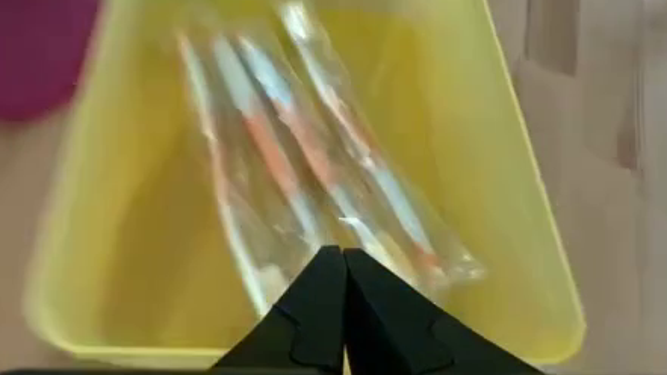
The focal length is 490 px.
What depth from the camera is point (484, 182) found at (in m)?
0.251

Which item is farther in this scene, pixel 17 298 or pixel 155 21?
pixel 155 21

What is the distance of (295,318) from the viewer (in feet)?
0.232

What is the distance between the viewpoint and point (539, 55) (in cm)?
37.9

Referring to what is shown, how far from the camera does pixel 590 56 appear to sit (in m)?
0.392

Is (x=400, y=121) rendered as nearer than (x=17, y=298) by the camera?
No

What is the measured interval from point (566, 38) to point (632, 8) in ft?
0.315

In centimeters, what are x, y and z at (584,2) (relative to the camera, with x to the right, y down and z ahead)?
(21.1, -15.7, 43.2)

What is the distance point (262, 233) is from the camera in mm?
236

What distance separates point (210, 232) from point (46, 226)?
76mm

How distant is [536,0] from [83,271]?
0.394 m

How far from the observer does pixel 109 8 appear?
0.254 metres

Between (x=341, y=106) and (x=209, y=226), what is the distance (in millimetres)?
109

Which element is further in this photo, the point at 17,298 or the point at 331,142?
the point at 331,142

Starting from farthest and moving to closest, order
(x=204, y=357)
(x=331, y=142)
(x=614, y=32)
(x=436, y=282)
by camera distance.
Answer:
1. (x=614, y=32)
2. (x=331, y=142)
3. (x=436, y=282)
4. (x=204, y=357)

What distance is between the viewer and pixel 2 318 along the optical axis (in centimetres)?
19.3

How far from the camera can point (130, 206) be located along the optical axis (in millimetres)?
235

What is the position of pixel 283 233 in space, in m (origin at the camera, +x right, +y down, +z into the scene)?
(-0.025, 0.023, 0.238)

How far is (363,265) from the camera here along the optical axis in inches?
3.69

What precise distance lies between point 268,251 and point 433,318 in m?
0.166

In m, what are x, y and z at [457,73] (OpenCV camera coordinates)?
(0.069, -0.064, 0.282)

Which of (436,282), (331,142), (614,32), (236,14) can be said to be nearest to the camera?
(436,282)

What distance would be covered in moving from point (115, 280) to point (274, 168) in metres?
0.096
